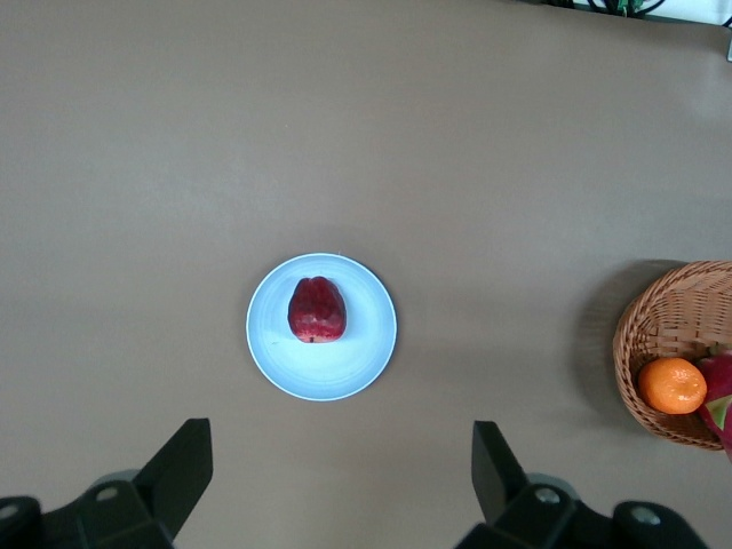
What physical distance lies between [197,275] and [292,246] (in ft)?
0.446

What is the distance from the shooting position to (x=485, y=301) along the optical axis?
24.24 inches

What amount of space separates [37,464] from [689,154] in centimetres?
100.8

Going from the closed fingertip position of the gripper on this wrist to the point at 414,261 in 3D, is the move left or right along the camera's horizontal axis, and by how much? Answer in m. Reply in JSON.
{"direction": "right", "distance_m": 0.072}

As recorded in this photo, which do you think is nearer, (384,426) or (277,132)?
(277,132)

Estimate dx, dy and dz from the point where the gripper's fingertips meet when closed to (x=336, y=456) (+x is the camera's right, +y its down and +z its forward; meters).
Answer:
(-0.036, 0.191, 0.466)

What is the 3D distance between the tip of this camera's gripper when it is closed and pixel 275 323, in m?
0.453

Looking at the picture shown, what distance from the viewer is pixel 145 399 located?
0.618 m

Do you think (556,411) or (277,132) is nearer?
(277,132)

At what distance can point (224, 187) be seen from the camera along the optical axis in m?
0.594

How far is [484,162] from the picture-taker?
0.599 meters

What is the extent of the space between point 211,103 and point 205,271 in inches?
8.81

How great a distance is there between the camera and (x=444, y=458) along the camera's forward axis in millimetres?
633

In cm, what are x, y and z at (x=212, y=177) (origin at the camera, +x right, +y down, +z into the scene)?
(-21.1, -13.6, 59.3)

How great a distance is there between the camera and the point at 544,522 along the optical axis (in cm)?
9.5

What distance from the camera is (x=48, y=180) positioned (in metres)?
0.589

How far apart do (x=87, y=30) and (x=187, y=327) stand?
1.343 feet

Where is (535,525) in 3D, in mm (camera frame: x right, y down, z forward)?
(35, 52, 94)

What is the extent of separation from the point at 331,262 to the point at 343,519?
374mm

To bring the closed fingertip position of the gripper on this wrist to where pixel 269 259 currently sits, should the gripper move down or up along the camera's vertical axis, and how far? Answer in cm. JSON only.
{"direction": "up", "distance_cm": 9.0}

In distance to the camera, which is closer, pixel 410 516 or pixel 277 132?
pixel 277 132

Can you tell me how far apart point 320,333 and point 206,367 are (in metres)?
0.190

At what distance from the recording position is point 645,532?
9.1 cm

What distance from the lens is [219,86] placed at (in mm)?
582

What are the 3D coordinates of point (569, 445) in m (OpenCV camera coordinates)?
(0.288, 0.240, 0.637)
